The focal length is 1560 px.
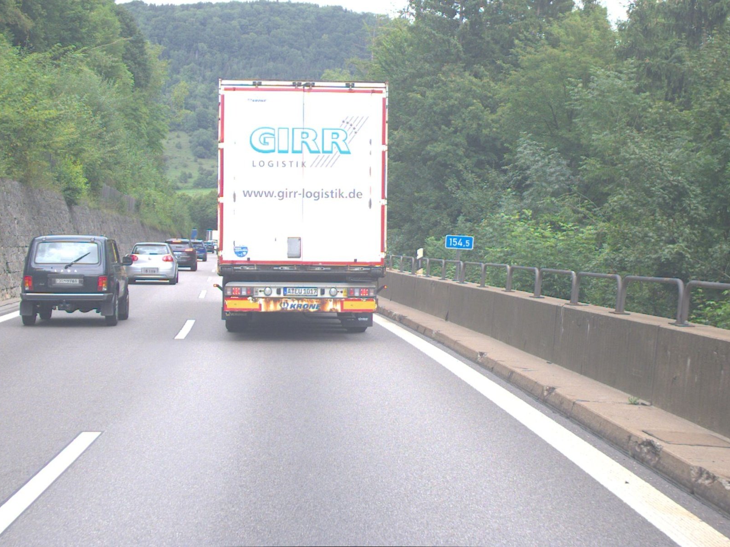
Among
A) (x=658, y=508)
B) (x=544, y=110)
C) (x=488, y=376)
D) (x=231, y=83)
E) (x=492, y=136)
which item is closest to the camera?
(x=658, y=508)

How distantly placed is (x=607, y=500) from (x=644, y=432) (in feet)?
7.04

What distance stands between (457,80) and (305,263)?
173 feet

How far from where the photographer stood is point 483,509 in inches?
355

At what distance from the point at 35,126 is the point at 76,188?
11748 mm

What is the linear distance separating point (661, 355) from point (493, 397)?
224 centimetres

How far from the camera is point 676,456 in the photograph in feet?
33.8

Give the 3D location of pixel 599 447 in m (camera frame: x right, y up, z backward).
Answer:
(1.77, -1.31, -11.85)

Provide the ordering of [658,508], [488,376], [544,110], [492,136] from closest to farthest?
[658,508], [488,376], [544,110], [492,136]

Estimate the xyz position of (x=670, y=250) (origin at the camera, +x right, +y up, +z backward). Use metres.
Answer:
(5.92, 0.45, -30.34)

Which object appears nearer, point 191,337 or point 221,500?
point 221,500

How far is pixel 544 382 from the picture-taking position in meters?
15.9

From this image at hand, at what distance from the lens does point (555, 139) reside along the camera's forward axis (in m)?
58.3

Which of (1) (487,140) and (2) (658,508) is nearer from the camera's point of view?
(2) (658,508)

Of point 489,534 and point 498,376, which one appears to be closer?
point 489,534

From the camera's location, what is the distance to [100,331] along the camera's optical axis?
25.4m

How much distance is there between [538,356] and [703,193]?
40.4ft

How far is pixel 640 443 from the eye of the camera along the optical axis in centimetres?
1146

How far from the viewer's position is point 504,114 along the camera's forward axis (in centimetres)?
6160

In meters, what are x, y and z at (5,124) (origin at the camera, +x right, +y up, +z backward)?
(-9.48, 3.90, -41.09)

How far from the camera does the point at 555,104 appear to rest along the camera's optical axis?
206 ft

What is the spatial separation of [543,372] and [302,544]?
9.29 m

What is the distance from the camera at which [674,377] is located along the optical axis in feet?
44.0
